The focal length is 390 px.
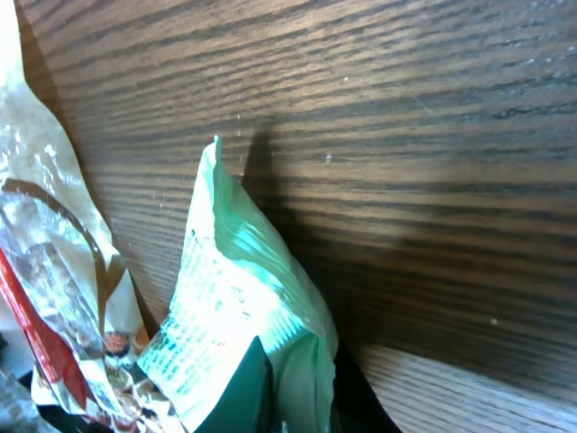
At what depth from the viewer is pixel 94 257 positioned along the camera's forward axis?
178 millimetres

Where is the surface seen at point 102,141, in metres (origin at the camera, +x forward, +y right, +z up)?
(0.143, -0.066, 0.027)

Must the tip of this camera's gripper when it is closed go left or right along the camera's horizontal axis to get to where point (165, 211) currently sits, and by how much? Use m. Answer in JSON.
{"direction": "left", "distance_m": 0.046}

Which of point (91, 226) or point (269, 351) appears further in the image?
point (91, 226)

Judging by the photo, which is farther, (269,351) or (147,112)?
(147,112)

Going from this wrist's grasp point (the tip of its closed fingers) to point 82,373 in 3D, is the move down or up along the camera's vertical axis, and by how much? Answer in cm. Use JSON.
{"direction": "down", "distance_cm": 4.6}

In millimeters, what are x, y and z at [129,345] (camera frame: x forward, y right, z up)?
(183, -73, -60)

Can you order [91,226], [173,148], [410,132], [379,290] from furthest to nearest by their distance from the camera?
[91,226], [173,148], [379,290], [410,132]

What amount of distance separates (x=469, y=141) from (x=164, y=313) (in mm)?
153

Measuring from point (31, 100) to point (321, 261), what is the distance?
12.2cm

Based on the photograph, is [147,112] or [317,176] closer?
[317,176]

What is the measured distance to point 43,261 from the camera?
0.179 metres

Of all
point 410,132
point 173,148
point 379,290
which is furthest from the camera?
point 173,148

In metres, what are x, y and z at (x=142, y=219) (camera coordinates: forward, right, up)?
(0.149, -0.055, -0.001)

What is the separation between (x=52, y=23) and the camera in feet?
0.424

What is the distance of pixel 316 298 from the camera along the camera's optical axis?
8.8cm

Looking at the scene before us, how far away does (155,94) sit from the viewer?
0.110 m

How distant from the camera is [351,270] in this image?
3.58 inches

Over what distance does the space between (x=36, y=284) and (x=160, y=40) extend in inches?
5.54

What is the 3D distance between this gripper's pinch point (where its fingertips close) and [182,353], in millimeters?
40

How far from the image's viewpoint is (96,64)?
123 mm

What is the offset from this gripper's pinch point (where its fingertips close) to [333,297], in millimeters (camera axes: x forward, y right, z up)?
(4, 7, 14)

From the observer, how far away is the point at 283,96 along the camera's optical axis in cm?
8.2

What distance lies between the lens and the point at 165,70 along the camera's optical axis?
0.103 metres

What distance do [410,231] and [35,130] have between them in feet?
0.481

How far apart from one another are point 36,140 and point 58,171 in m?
0.014
